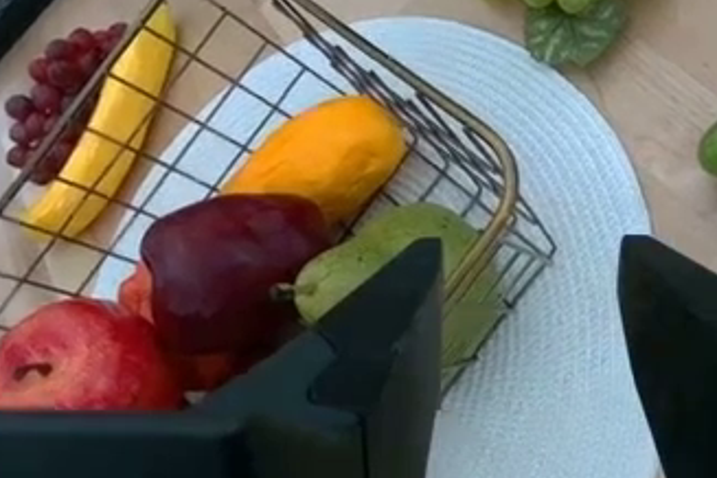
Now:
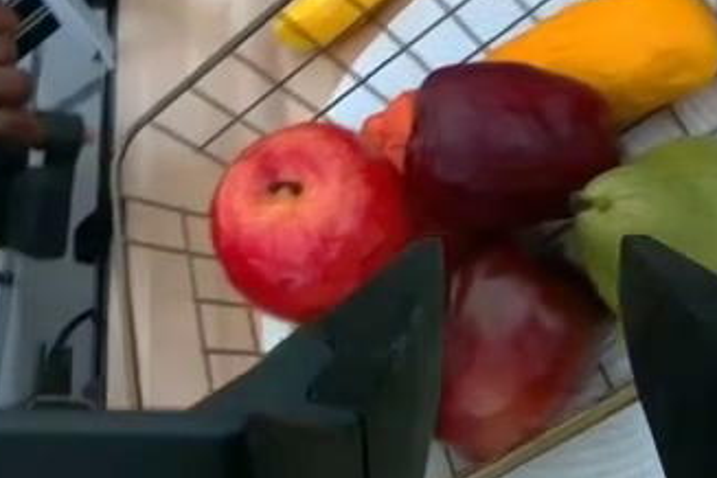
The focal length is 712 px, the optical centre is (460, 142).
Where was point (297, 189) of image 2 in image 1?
[45, 368]
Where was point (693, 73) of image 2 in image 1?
[381, 159]
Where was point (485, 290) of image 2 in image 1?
hidden
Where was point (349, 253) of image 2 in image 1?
[110, 406]
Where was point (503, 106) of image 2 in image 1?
[216, 235]
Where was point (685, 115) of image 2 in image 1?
[394, 192]
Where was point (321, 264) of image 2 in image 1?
hidden
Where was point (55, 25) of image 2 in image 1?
out of view
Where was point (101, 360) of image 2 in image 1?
out of view
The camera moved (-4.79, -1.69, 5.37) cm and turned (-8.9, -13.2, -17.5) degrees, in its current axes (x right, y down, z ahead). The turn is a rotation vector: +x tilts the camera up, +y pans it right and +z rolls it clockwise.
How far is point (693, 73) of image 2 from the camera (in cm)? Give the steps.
In image 1: (381, 159)
Lens distortion: small
Corrected for the turn = (381, 159) rotated by (8.9, 13.2, 17.5) degrees = (559, 49)
Disparity in x = 559 - 693 = -134 px
Pixels from centre = 559 - 460 = 99 px
Depth = (focal length * move right - pixels from centre * move ahead) / disparity = (712 * (-4.79) - 99 * 5.37) / (-134) = (-3410.48 - 531.63) / (-134) = -3942.11 / (-134) = 29.4 cm
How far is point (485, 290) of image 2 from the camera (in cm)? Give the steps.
In image 1: hidden, so can't triangulate
Depth: about 26.7 cm
